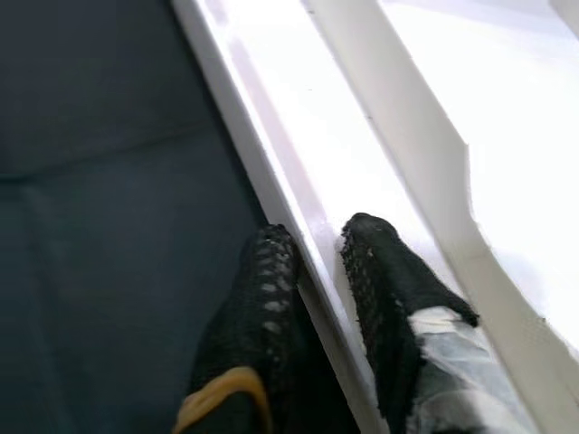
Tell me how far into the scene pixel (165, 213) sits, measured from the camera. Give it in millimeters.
About 126 millimeters from the camera.
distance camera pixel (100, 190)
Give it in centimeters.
The depth is 12.5 centimeters.
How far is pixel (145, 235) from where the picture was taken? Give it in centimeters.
It's roughly 12.2 centimeters from the lens.
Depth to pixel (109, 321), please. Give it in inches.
Maybe 4.3 inches.
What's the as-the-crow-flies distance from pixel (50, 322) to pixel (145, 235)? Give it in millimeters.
Roughly 36 millimeters.
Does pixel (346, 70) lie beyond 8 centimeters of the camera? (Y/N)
Y
